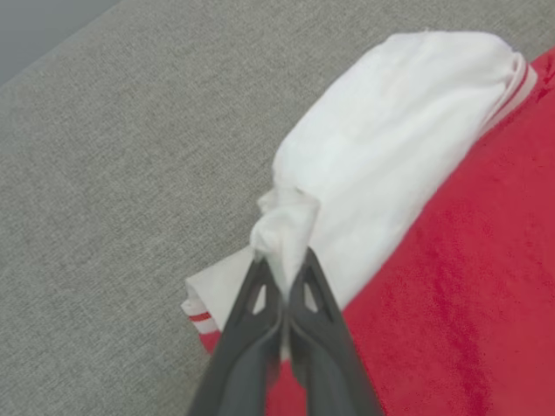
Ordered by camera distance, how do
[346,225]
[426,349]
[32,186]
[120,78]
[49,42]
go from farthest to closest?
[49,42]
[120,78]
[32,186]
[426,349]
[346,225]

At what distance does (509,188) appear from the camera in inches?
7.51

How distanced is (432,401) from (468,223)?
77 mm

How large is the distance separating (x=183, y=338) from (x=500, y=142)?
0.168 metres

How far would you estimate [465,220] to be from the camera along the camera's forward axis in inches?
7.36

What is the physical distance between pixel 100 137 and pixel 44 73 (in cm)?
7.0

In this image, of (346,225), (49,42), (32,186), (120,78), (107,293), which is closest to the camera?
(346,225)

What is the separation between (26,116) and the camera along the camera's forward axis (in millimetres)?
238

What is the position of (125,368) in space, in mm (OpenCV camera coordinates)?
(-66, 69, 179)

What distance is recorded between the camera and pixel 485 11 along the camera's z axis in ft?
0.742

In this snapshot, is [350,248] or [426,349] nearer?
[350,248]

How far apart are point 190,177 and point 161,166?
0.017 meters

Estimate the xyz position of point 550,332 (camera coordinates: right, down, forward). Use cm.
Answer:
(11.1, 5.0, 17.0)

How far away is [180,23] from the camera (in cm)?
24.9

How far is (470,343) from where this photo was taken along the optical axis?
0.558 feet

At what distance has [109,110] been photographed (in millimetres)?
229

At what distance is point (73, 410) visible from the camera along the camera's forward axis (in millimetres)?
175

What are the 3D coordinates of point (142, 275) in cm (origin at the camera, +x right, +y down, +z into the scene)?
(-6.2, 3.1, 19.2)

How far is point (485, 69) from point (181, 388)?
16.5 centimetres

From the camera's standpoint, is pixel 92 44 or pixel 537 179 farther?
pixel 92 44

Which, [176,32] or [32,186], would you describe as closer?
[32,186]

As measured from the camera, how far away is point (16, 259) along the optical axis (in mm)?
202

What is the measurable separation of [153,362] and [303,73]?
0.157m
